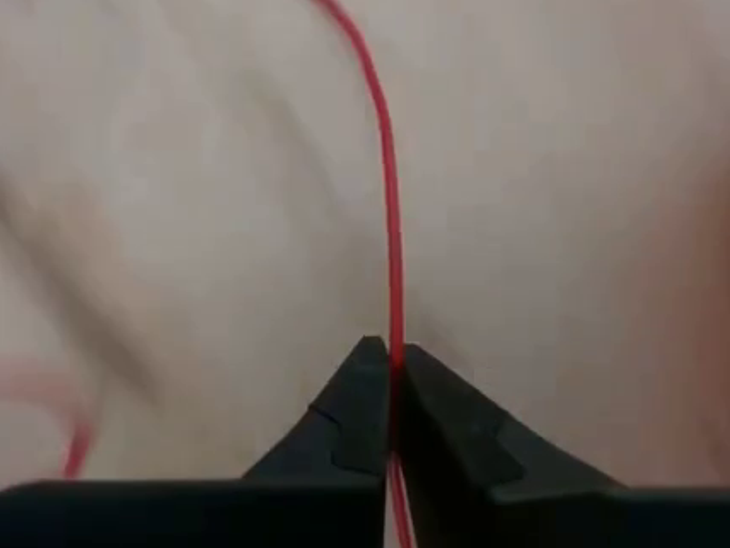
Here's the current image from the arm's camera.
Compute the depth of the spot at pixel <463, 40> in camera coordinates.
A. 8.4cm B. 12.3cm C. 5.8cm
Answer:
B
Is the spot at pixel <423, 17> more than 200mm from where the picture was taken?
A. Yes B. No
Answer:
B
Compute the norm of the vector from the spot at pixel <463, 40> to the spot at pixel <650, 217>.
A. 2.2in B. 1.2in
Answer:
A
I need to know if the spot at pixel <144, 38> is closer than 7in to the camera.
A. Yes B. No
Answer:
A
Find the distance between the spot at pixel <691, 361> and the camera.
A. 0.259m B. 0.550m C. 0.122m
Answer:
C
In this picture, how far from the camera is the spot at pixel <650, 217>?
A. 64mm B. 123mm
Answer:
B
